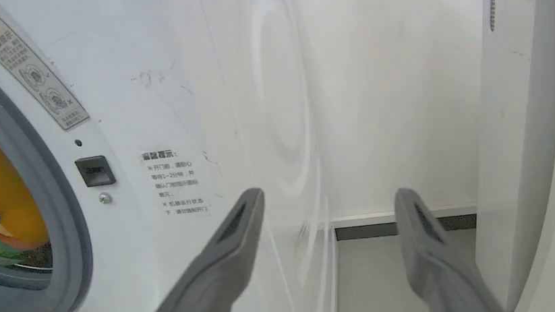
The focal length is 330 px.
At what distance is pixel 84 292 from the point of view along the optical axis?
0.328 m

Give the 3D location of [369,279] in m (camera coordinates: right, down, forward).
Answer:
(0.201, 0.274, 0.696)

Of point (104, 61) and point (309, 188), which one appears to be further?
point (309, 188)

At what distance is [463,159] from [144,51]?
696 millimetres

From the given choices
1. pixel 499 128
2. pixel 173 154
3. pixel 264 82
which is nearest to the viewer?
pixel 173 154

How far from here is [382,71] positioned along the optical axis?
25.86 inches

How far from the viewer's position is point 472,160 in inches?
27.01

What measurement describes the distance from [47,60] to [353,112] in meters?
0.573

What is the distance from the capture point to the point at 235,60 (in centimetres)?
27.8

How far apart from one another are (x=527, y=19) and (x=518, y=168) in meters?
0.179

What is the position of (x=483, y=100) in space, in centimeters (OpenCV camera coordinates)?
(31.7, -8.7, 48.0)

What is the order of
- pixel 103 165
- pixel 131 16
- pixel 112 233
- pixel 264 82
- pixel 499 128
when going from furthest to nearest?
pixel 499 128 → pixel 264 82 → pixel 112 233 → pixel 103 165 → pixel 131 16

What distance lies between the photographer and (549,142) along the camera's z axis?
1.164ft

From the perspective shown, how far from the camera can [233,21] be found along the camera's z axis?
0.288 m

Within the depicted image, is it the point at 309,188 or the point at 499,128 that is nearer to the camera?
the point at 499,128

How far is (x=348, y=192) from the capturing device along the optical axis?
2.541ft

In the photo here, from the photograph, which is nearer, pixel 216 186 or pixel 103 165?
pixel 216 186

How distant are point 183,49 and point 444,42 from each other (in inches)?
22.96

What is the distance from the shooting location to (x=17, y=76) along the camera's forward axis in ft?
0.777

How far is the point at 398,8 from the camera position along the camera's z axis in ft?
2.007

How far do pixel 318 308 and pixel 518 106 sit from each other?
373 mm

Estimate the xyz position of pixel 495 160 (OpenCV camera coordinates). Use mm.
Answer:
(328, 6, 462)

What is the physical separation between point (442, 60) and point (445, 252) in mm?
653
